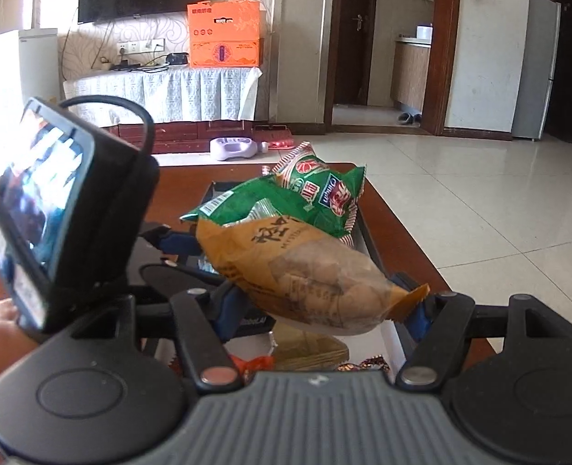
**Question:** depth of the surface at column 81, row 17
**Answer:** The surface at column 81, row 17 sits about 165.1 centimetres away.

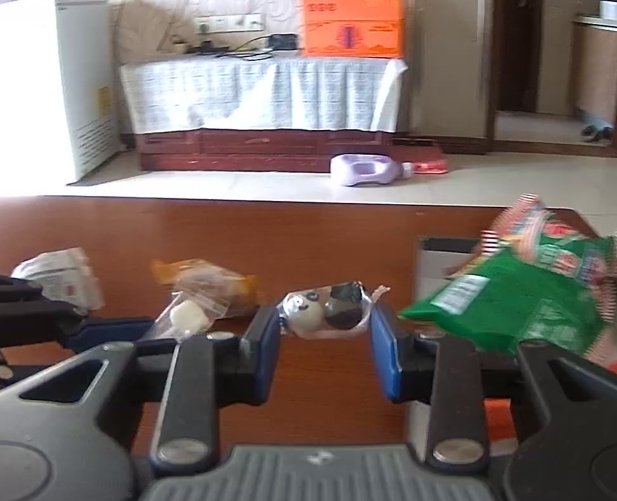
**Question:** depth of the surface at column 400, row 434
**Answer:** The surface at column 400, row 434 sits about 27.3 centimetres away.

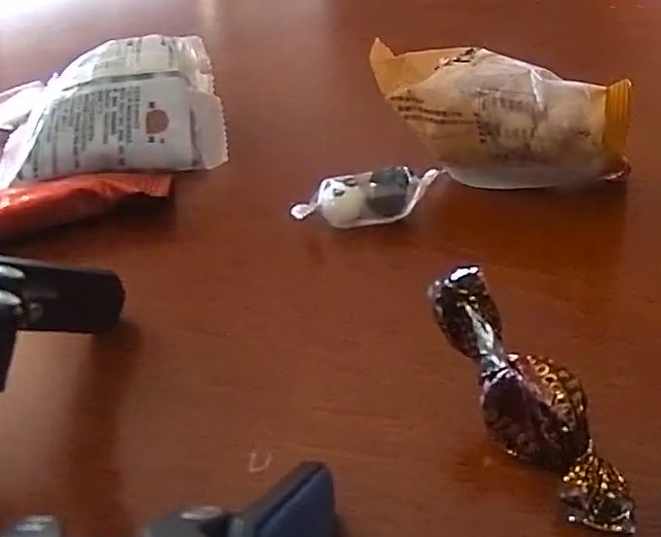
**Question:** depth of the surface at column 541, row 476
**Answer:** The surface at column 541, row 476 sits about 17.2 centimetres away.

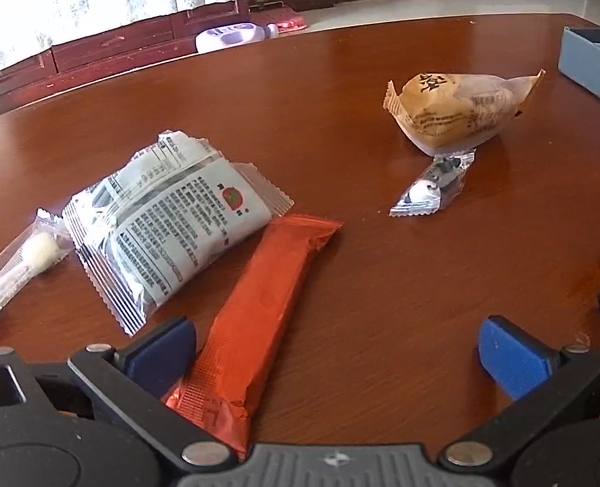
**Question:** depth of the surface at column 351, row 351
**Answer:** The surface at column 351, row 351 sits about 15.7 centimetres away.

